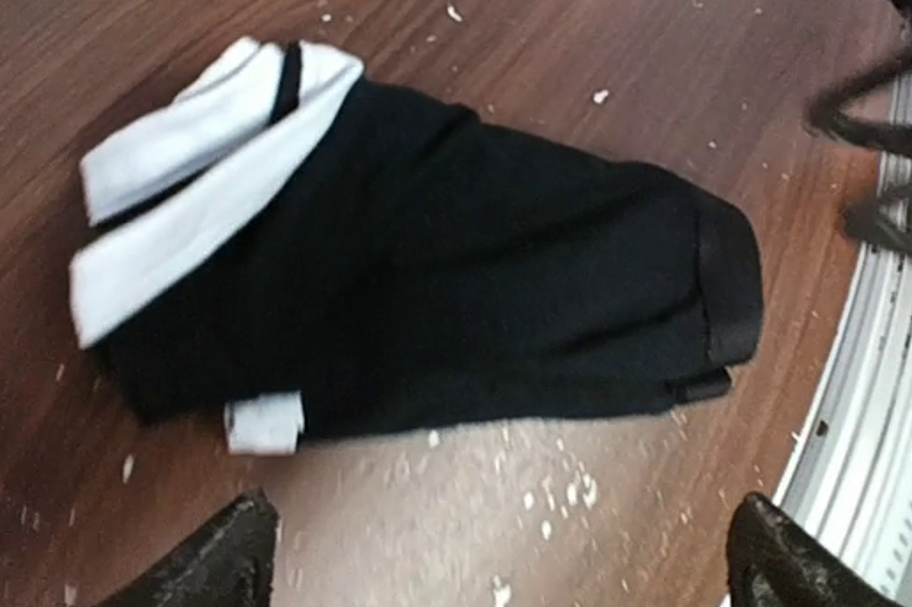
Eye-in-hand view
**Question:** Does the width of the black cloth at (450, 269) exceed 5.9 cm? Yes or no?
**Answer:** yes

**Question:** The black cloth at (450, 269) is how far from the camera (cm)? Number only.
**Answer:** 16.6

